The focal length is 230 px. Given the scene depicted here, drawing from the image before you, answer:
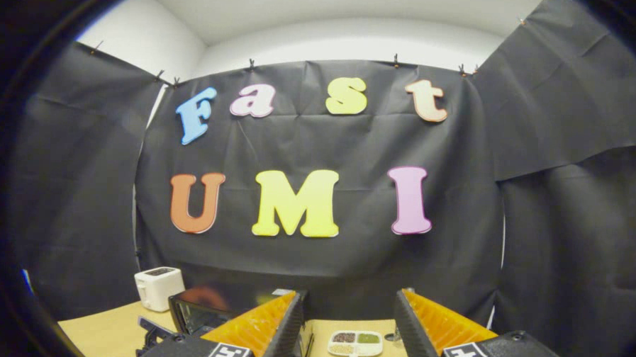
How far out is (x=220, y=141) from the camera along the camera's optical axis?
1.04 m

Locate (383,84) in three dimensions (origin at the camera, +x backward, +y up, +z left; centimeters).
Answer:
(-107.0, 56.5, -32.3)

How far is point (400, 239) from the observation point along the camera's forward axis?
0.85 meters

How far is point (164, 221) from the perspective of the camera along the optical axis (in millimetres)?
913

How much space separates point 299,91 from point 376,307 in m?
1.21

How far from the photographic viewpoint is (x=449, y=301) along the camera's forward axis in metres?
0.74

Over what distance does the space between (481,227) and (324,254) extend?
2.307 ft

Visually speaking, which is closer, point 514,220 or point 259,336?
point 259,336

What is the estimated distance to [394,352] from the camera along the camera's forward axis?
0.44 m

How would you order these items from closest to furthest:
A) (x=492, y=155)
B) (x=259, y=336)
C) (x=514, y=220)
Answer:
1. (x=259, y=336)
2. (x=514, y=220)
3. (x=492, y=155)

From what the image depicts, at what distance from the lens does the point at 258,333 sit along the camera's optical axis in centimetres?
8.3

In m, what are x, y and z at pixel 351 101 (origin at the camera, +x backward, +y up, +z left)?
(-1.056, 0.430, -0.151)

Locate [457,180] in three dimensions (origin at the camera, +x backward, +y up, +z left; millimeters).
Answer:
(-882, 3, -615)

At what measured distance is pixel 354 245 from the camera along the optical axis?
0.86 metres

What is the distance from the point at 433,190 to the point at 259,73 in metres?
1.14

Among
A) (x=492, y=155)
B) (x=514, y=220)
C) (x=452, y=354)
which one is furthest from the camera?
(x=492, y=155)

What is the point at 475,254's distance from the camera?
2.520ft

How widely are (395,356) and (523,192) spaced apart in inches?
33.17

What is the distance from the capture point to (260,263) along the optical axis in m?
0.88

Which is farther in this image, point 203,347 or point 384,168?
point 384,168

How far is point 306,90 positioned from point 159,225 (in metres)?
1.05

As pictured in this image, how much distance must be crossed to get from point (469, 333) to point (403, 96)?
1166 mm
